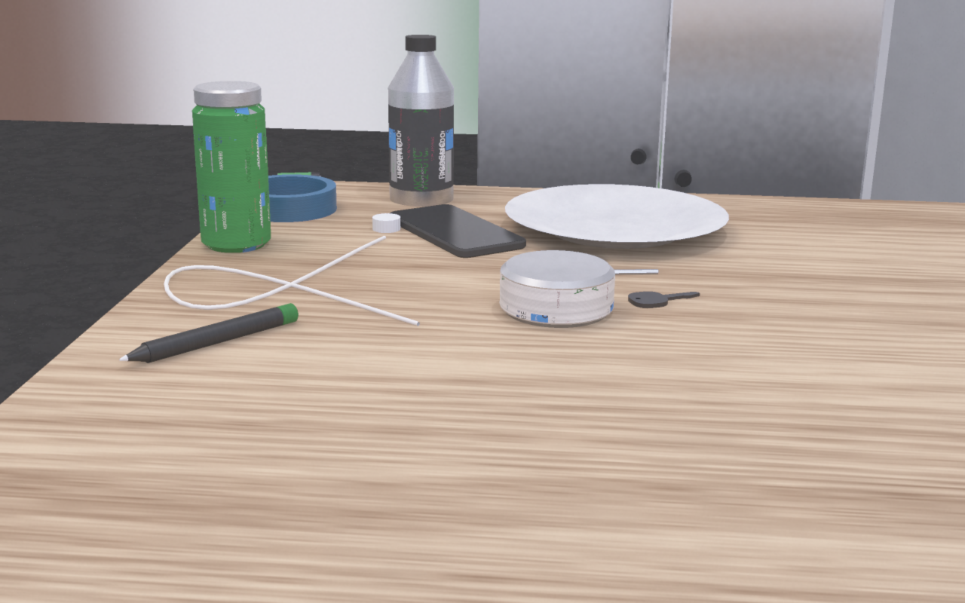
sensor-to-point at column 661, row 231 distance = 1080 mm
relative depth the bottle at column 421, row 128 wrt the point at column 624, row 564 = 590 mm
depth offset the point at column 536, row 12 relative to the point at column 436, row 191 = 862 mm
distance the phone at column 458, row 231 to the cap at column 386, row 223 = 69 mm
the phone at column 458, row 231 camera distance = 1059 mm
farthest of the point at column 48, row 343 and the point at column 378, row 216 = The point at column 48, row 343
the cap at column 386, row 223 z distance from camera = 1077 mm
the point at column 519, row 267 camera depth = 872 mm
